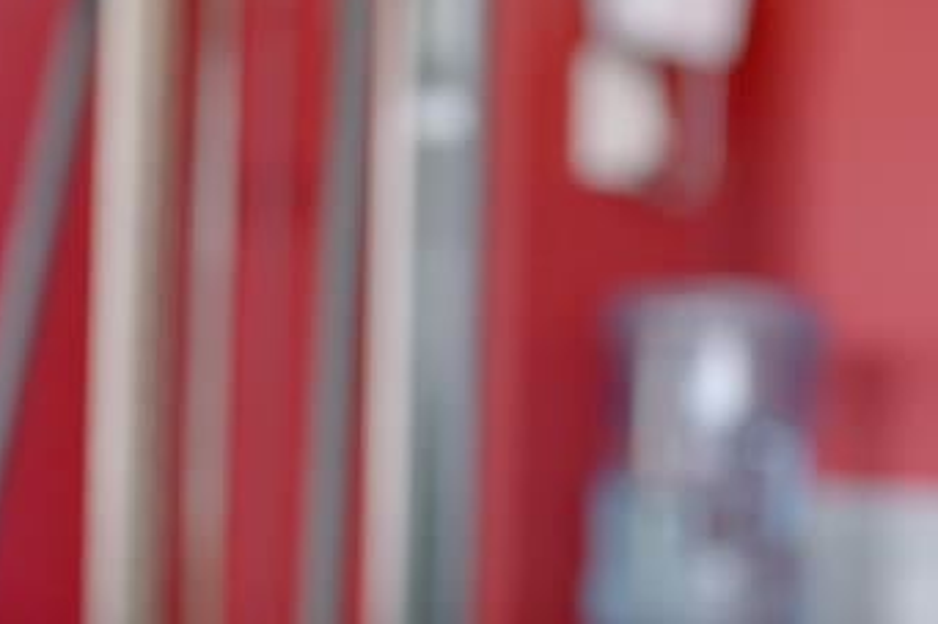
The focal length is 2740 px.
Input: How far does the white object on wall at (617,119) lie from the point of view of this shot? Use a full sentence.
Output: By my estimate, the white object on wall at (617,119) is 3.32 m from the camera.
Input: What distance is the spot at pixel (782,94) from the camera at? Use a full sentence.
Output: The estimated depth of the spot at pixel (782,94) from the camera is 3.54 m.
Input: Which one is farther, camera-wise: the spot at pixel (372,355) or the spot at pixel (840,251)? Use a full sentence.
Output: Between the spot at pixel (840,251) and the spot at pixel (372,355), the one that lies farther from the camera is the spot at pixel (840,251).
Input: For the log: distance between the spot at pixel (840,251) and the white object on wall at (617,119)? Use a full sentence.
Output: The direct distance between the spot at pixel (840,251) and the white object on wall at (617,119) works out to 0.39 m.
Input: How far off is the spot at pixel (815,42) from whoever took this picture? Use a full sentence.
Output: From where the picture was taken, the spot at pixel (815,42) is about 3.54 m away.
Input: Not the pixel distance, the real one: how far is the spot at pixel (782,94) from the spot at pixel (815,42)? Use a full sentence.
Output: Taking depth into account, the spot at pixel (782,94) and the spot at pixel (815,42) are 0.08 m apart.
